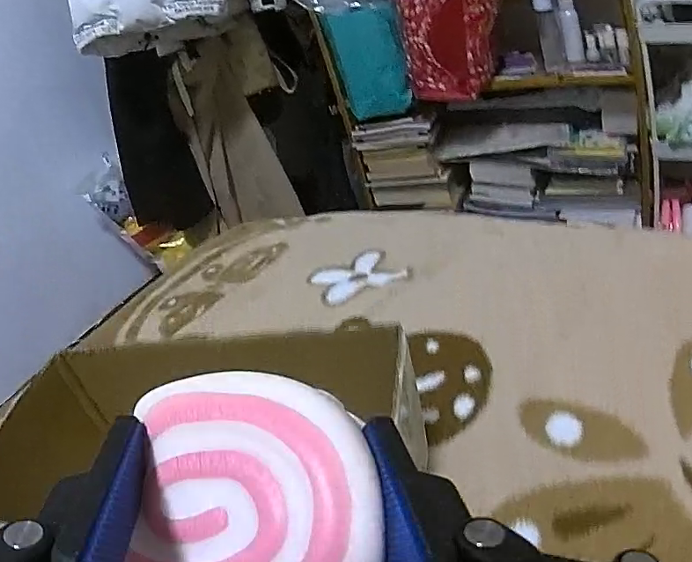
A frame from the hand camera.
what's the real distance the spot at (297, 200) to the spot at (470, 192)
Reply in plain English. Around 0.42 meters.
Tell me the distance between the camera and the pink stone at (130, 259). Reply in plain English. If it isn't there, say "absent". absent
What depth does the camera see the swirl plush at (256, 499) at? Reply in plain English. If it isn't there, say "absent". Estimated at 0.10 meters.
